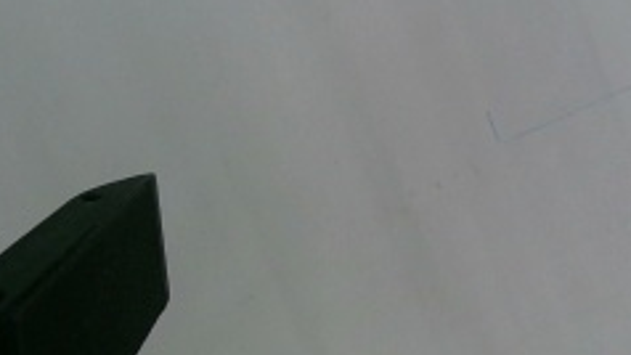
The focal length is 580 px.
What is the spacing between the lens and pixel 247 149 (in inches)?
10.04

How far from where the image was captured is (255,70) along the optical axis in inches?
9.94

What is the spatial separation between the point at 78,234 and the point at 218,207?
18.0 cm

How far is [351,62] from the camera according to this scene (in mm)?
250

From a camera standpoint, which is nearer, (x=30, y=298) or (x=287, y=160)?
(x=30, y=298)

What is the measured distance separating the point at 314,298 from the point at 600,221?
13.3 cm

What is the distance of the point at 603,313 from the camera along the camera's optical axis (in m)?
0.25

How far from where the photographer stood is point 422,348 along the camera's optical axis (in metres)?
0.26

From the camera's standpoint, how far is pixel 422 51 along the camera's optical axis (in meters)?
0.25

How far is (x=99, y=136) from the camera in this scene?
258mm

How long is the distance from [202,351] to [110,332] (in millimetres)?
189

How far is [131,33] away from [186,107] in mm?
40

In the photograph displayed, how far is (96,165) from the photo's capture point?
10.19 inches

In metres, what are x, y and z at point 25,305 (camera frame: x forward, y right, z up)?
(0.065, -0.031, -0.014)

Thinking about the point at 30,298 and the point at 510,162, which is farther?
the point at 510,162

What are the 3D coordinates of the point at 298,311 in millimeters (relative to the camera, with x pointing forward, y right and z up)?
(259, -7, -59)

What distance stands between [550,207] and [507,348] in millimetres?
66

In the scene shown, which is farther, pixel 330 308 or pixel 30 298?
pixel 330 308

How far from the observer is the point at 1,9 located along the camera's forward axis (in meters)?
0.26

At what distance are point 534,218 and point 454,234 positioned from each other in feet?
0.12

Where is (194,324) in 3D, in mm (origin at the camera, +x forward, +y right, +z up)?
(261, -52, -65)
